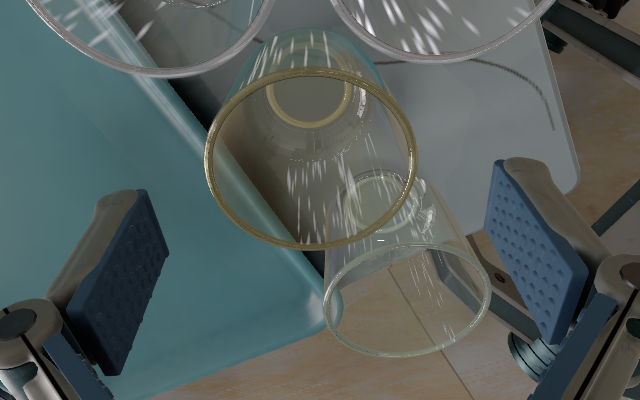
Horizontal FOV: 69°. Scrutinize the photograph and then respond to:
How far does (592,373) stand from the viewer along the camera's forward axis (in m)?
0.07

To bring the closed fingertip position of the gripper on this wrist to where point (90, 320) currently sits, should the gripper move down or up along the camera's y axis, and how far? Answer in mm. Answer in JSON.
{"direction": "down", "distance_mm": 23}

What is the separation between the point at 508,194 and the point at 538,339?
509 millimetres

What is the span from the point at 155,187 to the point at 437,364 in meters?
1.01

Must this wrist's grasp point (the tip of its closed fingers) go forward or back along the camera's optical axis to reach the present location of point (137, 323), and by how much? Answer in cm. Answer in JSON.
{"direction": "back", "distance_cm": 1.7}

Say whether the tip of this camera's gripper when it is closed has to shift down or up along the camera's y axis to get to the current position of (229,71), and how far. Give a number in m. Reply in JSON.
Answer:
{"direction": "up", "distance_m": 0.060}

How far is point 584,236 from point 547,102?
14.3 centimetres

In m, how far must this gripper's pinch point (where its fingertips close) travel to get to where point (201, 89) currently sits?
0.11

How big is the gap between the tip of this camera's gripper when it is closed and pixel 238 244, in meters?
0.14

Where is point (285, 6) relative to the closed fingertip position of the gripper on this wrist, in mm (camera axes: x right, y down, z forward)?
(-15, -82, 56)

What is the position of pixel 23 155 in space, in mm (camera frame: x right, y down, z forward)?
(-145, -22, 226)

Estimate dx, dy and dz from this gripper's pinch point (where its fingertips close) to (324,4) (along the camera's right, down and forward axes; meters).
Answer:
(0.001, -0.083, 0.056)

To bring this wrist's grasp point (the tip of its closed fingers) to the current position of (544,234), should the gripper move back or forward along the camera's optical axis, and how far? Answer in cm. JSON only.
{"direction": "back", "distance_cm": 3.4}

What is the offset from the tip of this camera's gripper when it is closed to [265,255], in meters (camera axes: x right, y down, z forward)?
(-0.032, 0.030, 0.133)

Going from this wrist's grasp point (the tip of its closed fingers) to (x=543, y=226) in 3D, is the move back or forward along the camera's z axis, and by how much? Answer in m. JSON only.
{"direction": "back", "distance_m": 0.033}

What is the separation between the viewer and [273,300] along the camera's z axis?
0.958 feet

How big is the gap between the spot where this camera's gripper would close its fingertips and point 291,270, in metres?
0.15

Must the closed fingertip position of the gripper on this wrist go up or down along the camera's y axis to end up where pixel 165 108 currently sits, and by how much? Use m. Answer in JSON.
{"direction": "up", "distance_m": 0.044}

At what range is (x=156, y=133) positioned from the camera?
0.22 m

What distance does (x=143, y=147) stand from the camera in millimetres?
226
